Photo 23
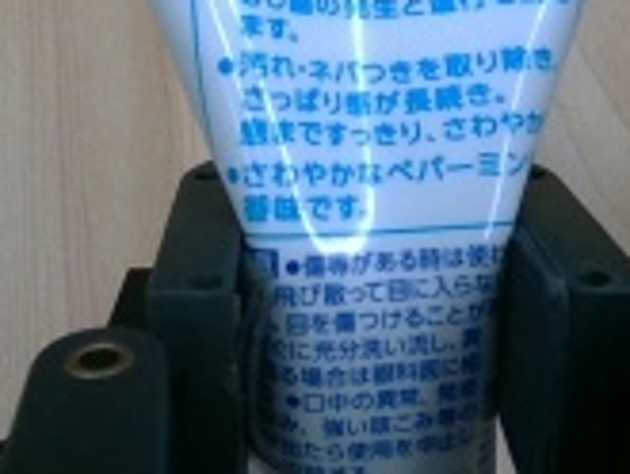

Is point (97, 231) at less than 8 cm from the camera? no
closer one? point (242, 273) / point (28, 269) point (242, 273)
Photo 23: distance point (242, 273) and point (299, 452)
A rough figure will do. about 2 cm
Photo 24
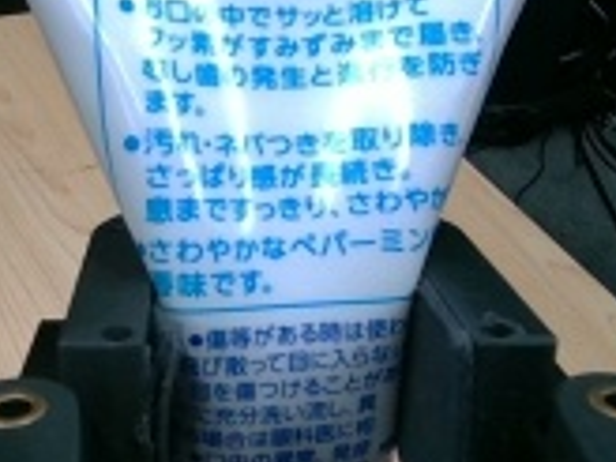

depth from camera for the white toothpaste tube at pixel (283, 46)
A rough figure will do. about 8 cm
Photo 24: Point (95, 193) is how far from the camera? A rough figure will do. about 43 cm
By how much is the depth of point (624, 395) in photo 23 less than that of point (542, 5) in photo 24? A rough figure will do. 146 cm
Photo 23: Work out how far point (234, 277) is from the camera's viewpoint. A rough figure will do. about 8 cm
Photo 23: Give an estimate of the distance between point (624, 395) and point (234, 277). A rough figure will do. about 4 cm
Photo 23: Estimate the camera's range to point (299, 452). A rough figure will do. about 9 cm
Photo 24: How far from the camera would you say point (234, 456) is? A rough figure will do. about 9 cm
